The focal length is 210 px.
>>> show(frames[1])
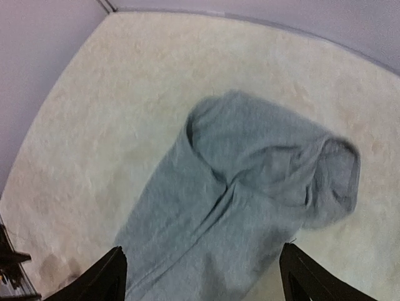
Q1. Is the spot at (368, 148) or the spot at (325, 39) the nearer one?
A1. The spot at (368, 148).

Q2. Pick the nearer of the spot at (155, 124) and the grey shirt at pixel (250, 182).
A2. The grey shirt at pixel (250, 182).

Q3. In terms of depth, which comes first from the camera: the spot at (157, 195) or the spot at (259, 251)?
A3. The spot at (259, 251).

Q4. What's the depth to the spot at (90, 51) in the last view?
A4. 48 cm.

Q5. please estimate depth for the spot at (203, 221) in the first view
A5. 26 cm.

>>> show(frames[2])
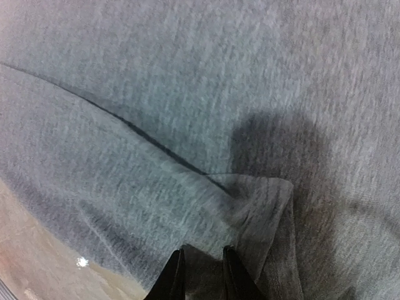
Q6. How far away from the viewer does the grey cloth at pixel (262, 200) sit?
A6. 9 cm.

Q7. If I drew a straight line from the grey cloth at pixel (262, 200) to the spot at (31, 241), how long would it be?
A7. 21 cm.

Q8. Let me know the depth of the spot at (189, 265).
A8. 10 cm.

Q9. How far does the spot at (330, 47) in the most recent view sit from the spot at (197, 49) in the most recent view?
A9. 6 cm.

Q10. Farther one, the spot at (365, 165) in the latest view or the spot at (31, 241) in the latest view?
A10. The spot at (31, 241) in the latest view.

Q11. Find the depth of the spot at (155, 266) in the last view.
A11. 10 cm.

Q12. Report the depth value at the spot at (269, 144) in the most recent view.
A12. 9 cm.

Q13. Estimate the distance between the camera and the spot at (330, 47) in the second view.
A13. 8 cm.

